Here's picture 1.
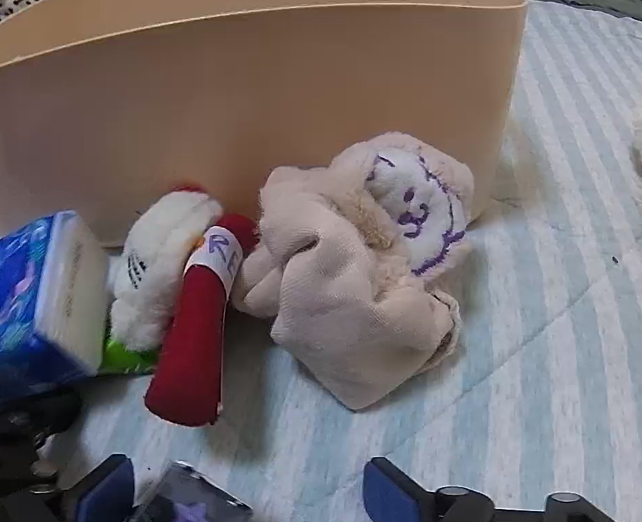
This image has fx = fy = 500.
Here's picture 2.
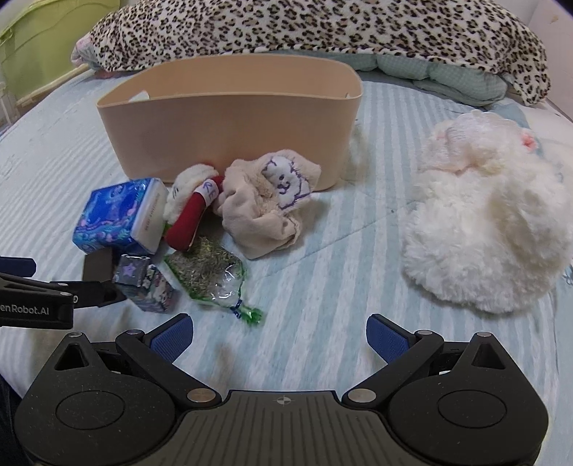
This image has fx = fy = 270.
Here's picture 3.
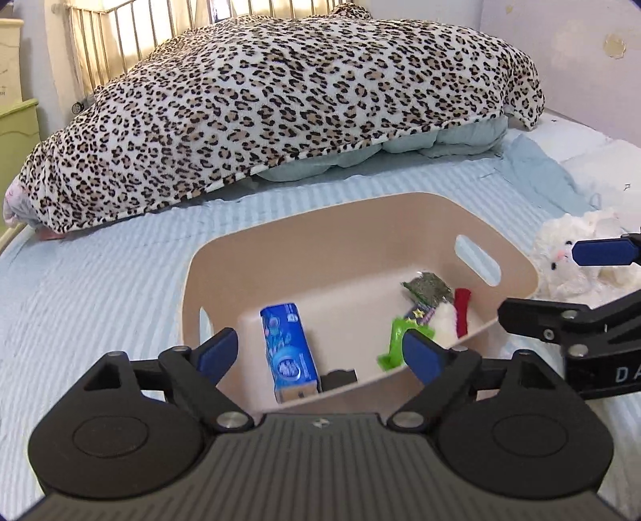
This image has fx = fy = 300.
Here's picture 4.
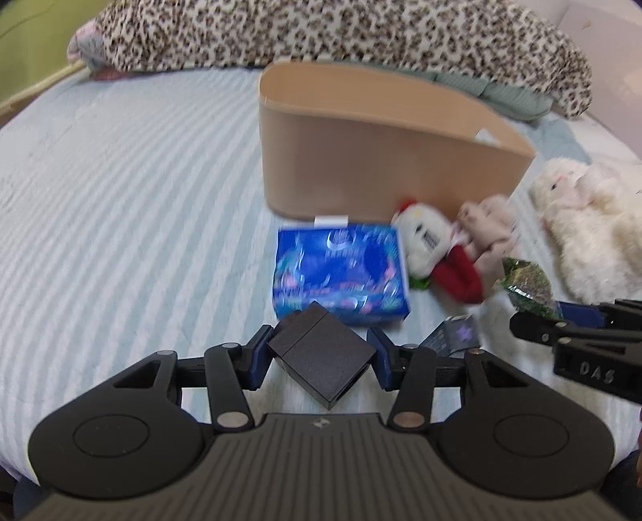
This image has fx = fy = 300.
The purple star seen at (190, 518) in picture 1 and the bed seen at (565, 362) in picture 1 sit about 14.9 cm from each other.
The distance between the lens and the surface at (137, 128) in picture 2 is 23.7 cm.
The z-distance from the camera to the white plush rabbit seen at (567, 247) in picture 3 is 26.9 cm.
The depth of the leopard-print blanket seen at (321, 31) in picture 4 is 52.7 cm.
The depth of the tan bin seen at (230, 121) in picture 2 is 22.9 cm.
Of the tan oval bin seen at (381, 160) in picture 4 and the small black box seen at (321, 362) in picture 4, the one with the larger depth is the tan oval bin.
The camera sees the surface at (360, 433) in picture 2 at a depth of 4.3 cm.
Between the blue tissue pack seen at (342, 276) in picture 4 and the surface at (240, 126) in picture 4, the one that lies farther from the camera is the surface at (240, 126) in picture 4.
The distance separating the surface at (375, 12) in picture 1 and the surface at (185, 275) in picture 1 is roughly 11.2 cm.
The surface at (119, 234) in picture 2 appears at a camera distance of 20.0 cm.
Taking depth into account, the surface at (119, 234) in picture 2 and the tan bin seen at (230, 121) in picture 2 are 13.8 cm apart.
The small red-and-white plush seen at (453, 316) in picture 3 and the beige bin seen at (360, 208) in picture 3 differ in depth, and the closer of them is the small red-and-white plush.
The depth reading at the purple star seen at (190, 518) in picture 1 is 12.6 cm.
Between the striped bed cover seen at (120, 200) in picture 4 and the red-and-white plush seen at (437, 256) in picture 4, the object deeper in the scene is the striped bed cover.
